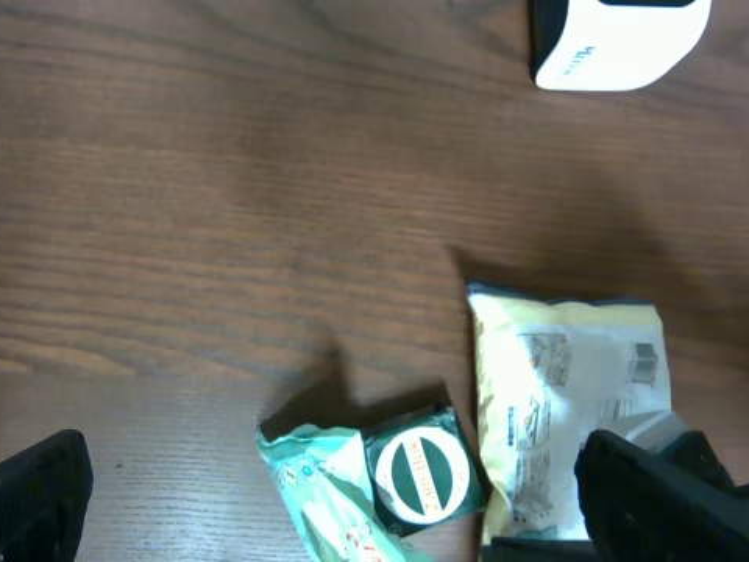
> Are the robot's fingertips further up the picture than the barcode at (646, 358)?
No.
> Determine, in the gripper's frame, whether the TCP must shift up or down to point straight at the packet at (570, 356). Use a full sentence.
For pointing at the packet at (570, 356), the required vertical shift in the gripper's own frame is down.
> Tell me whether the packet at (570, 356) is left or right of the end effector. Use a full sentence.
To reach the packet at (570, 356), the hand has to go right.
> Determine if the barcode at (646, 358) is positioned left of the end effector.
no
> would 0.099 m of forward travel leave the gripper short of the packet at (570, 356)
yes
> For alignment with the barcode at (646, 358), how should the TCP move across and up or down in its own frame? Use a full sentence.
The alignment correction needed for the barcode at (646, 358) in the gripper frame is 18.6 cm to the right and 9.7 cm down.
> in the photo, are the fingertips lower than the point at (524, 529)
No.
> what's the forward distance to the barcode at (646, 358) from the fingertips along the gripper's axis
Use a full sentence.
Counting only the direction the gripper points, the barcode at (646, 358) is ahead of the jaw tips by 17.4 cm.
